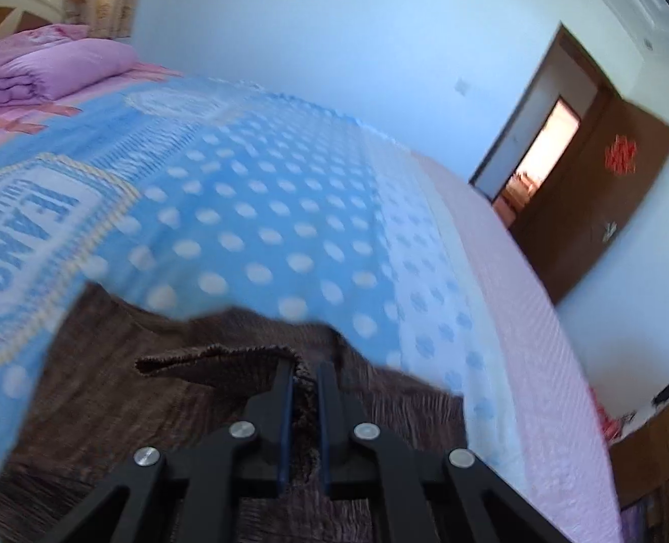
foreground pick, the spot at (481,77) vs the spot at (237,356) = The spot at (237,356)
camera-to-spot at (363,392) distance = 26.8cm
the spot at (252,527) distance from viewpoint = 15.5cm
the spot at (377,91) vs the spot at (218,207) depth delta = 138.7cm
the spot at (473,137) camera range = 194.5cm
